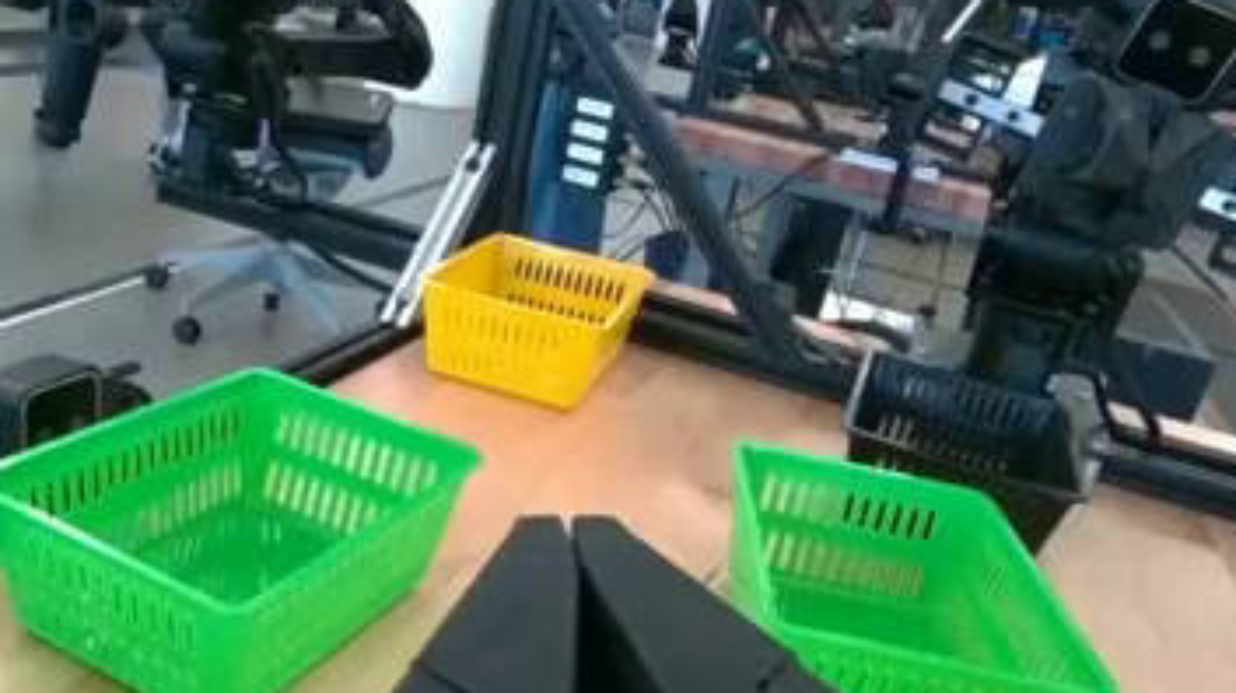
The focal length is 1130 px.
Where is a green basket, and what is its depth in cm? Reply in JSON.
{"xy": [215, 530], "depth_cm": 47.2}
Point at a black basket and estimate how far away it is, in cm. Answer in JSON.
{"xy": [992, 421], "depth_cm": 66.9}
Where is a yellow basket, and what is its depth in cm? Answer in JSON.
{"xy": [512, 337], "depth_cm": 67.1}
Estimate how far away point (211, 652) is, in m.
0.34
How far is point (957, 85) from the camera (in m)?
0.56
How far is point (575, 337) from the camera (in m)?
0.66
